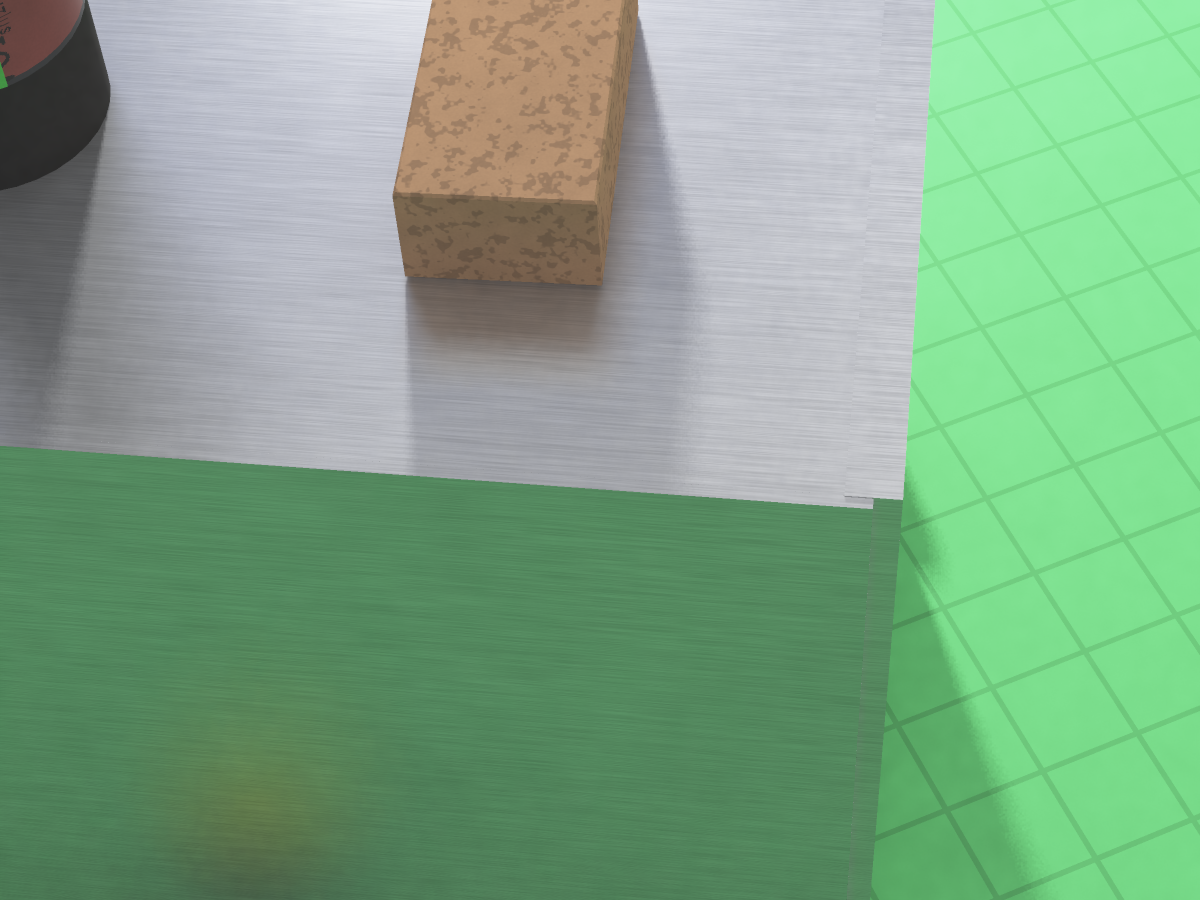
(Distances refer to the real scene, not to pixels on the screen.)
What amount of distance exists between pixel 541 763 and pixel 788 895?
111mm

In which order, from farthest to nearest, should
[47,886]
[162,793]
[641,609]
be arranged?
[47,886] > [162,793] > [641,609]

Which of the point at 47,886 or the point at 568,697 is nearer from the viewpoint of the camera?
the point at 568,697

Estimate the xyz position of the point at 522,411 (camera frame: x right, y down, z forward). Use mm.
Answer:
(-22, -11, 728)

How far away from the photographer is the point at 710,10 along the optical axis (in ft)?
2.704

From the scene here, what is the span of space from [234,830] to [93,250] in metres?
0.231

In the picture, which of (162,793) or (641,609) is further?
(162,793)

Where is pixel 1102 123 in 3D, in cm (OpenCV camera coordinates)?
(24.6, -16.0, 125.7)

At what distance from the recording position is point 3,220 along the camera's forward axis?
782 millimetres

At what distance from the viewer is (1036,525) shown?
1.113 m

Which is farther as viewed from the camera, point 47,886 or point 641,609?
point 47,886

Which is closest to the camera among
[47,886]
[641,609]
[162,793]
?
[641,609]

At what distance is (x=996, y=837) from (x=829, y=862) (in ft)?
0.586

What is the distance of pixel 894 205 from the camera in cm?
76.9

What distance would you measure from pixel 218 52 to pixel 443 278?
0.410ft

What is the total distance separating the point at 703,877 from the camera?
0.883 m

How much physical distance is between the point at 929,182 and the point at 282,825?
1.677ft

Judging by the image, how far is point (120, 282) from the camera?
76.4cm

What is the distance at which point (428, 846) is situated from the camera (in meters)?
0.889

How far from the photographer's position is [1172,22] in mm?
1298

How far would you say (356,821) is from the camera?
881 mm

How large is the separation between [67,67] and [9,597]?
6.44 inches

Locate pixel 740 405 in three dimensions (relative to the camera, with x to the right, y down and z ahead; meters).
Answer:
(0.040, -0.013, 0.726)
